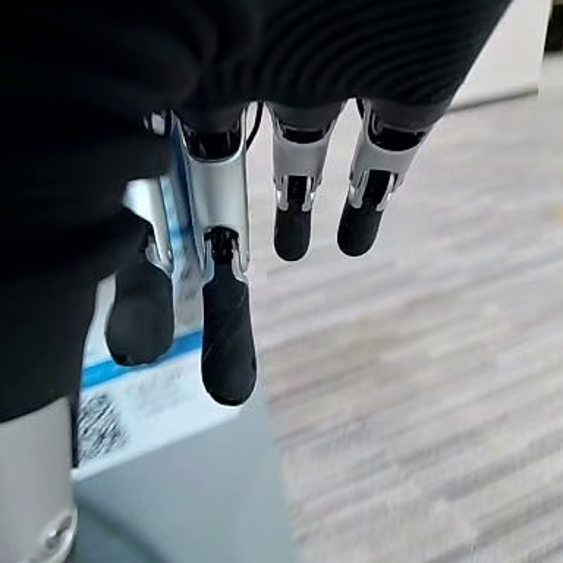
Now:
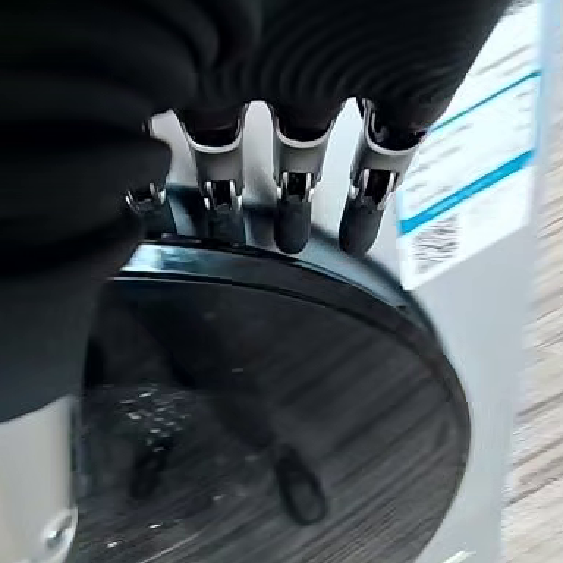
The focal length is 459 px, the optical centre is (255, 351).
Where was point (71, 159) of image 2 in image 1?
on the gripper
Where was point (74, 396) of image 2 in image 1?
on the gripper
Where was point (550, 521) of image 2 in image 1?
out of view
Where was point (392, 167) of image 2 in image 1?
on the gripper
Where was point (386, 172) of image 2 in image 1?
on the gripper
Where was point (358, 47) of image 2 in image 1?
on the gripper
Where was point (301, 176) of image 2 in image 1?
on the gripper
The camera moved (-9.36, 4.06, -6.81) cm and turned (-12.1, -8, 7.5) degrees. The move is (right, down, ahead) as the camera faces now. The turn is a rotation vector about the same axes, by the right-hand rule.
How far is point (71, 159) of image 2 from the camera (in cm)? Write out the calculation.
Match in image 1: it moves with the camera, so can't triangulate
Estimated depth ≈ 5.0 cm
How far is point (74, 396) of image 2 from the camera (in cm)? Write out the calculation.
Match in image 1: it moves with the camera, so can't triangulate
Estimated depth ≈ 7.0 cm
